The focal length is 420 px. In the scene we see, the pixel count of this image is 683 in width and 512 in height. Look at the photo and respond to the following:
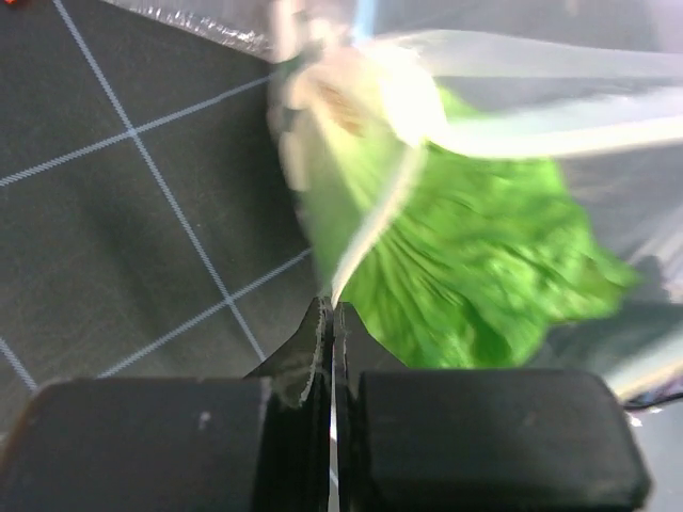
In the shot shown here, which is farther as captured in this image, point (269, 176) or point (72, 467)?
point (269, 176)

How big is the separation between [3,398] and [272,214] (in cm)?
16.7

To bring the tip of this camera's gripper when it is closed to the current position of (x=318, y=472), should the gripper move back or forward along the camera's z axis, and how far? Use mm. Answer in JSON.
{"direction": "back", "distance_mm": 84}

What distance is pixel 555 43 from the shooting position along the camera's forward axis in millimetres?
393

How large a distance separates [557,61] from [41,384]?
471 millimetres

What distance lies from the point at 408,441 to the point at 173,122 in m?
0.25

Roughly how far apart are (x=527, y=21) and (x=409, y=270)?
12.30 inches

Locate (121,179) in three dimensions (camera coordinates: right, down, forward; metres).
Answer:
(-0.120, -0.042, 0.225)

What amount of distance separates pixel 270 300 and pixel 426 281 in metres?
0.11

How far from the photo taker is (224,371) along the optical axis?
252 mm

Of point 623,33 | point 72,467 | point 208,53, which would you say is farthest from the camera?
point 623,33

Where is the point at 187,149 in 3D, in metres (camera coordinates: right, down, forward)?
(-0.089, -0.063, 0.240)

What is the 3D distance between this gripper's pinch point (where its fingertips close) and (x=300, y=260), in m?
0.13

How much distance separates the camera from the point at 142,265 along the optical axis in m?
0.23

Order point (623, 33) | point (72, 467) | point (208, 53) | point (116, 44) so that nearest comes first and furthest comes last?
point (72, 467) → point (116, 44) → point (208, 53) → point (623, 33)

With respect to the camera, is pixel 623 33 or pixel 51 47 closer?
pixel 51 47

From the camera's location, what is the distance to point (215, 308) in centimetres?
24.9

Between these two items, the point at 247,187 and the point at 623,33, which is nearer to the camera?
the point at 247,187

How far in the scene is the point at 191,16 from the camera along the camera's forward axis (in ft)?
0.79

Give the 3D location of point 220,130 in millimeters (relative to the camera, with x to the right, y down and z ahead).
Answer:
(-73, -76, 249)

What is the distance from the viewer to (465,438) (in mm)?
31

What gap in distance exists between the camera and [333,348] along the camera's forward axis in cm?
9.8

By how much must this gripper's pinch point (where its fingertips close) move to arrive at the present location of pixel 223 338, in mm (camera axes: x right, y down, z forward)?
(-68, 30, 102)

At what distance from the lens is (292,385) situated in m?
0.07

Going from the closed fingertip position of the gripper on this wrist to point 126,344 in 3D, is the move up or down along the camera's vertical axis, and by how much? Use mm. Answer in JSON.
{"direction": "down", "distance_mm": 29}

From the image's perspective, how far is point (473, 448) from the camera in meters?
0.03

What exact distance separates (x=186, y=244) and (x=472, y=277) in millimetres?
158
